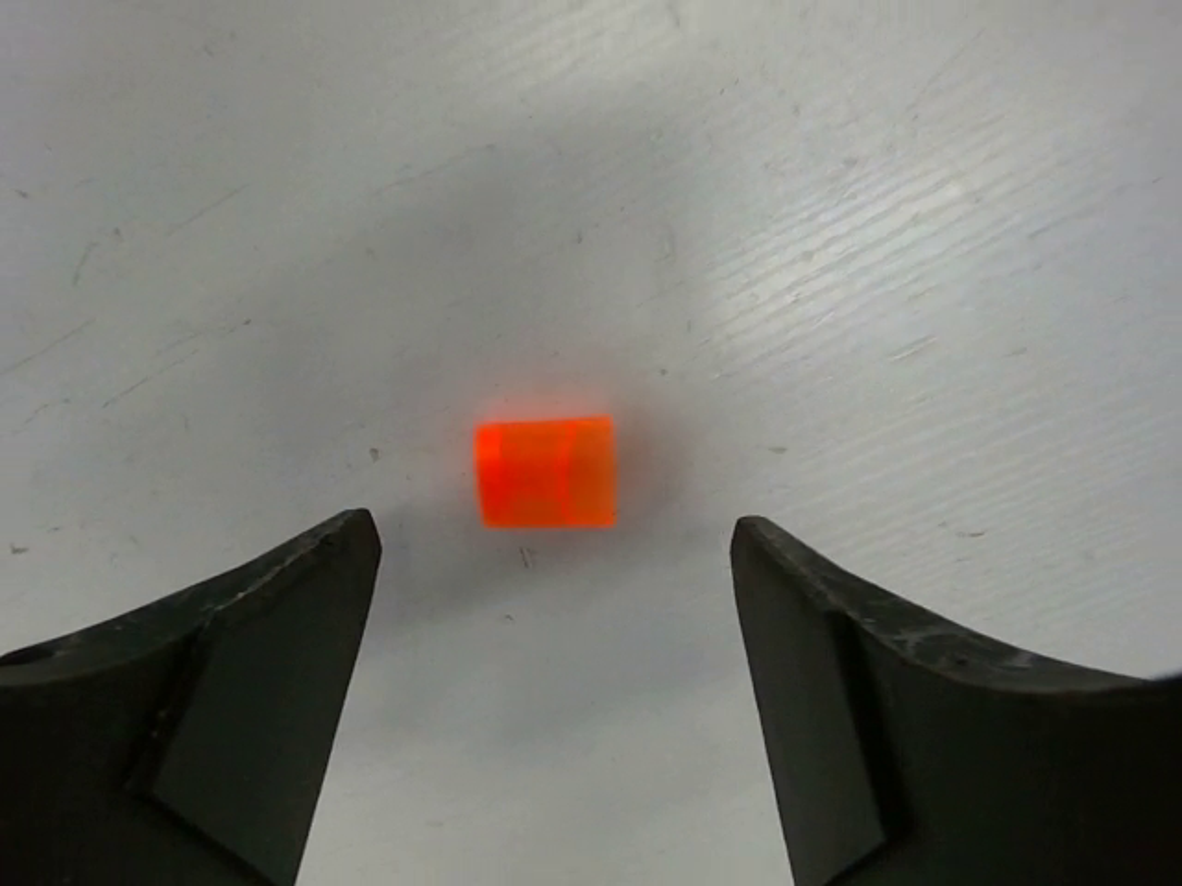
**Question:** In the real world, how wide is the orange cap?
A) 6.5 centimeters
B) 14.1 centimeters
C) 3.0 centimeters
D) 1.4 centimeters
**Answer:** C)

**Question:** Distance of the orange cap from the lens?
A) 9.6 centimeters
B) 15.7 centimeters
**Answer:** B)

